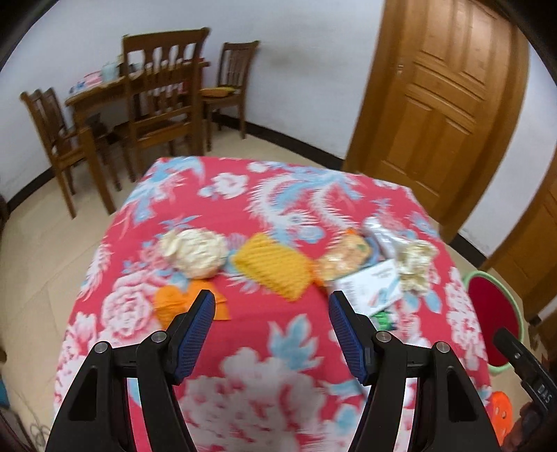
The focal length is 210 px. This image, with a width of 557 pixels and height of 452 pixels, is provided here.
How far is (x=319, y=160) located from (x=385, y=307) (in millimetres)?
1538

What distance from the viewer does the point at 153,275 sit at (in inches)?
8.43

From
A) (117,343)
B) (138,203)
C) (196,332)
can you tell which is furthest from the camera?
(138,203)

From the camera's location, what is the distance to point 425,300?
23.2cm

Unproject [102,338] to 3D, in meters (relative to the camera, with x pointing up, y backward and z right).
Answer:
(-0.105, -0.151, -0.178)

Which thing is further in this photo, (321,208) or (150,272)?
(321,208)

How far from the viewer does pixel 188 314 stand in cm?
8.9

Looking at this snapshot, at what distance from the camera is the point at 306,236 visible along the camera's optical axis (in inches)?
11.26

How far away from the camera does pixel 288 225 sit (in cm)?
29.4

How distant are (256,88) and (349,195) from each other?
5.485ft

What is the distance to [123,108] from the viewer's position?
144.5cm

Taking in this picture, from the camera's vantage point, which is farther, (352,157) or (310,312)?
(352,157)

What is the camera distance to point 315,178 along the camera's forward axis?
0.39 m

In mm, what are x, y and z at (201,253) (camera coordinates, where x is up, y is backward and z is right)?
(-14, -191, -67)

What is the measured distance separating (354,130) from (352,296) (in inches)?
54.58

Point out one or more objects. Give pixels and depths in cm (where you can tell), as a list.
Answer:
- orange scrap (173, 306): 17.3 cm
- table (100, 97)
- cream crumpled wad (195, 251): 18.9 cm
- snack wrapper (344, 255): 24.1 cm
- red flowered cloth (296, 347): 18.5 cm

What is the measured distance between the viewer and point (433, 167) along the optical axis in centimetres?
116.7

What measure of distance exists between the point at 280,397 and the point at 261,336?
2.47 inches
